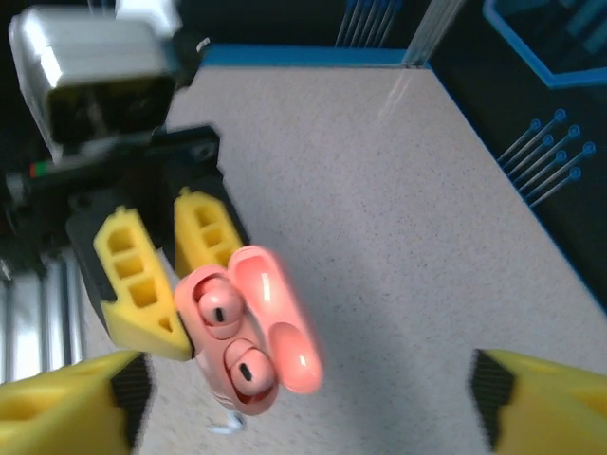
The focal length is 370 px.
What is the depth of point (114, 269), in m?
0.143
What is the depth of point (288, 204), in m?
0.530
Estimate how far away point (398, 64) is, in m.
0.826
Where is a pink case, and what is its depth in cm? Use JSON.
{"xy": [275, 324], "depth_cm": 14.3}
